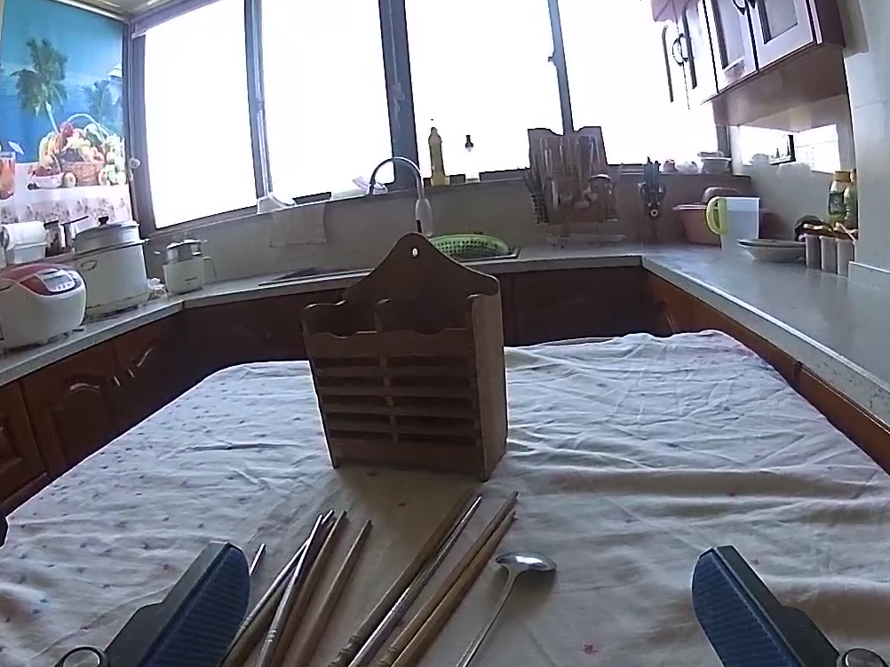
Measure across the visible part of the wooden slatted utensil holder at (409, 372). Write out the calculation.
Actual span: about 19.1 cm
Edges: (397, 240), (411, 470)
Apparent span = sqrt((411 - 397)^2 + (470 - 240)^2) = 230 px
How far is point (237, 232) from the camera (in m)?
2.062
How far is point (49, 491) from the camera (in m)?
0.431
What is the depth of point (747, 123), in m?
1.683
